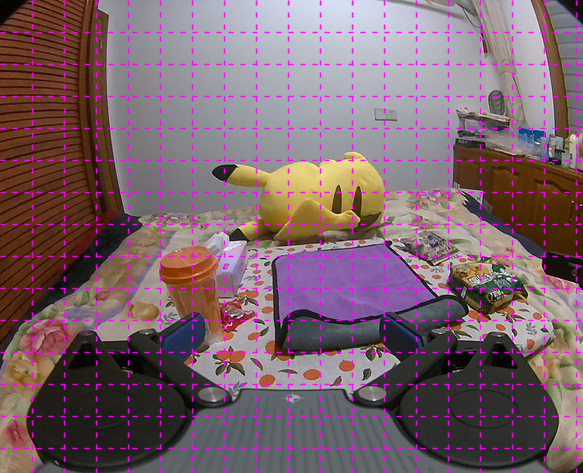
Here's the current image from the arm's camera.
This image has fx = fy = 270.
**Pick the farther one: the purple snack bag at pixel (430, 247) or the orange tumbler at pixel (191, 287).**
the purple snack bag

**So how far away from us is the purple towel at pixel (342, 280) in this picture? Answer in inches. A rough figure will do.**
about 21 inches

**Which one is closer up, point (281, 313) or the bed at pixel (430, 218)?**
point (281, 313)

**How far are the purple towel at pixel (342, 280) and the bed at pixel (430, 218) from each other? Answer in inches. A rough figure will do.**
about 23 inches

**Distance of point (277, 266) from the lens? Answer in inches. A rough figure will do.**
about 24 inches

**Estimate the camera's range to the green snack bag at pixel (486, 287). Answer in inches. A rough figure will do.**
about 15 inches

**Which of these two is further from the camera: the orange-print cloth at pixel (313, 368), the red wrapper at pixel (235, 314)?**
the red wrapper

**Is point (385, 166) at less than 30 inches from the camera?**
no

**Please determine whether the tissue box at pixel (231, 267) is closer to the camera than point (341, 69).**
yes

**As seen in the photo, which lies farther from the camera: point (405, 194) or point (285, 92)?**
point (285, 92)

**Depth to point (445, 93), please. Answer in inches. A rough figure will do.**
about 62 inches

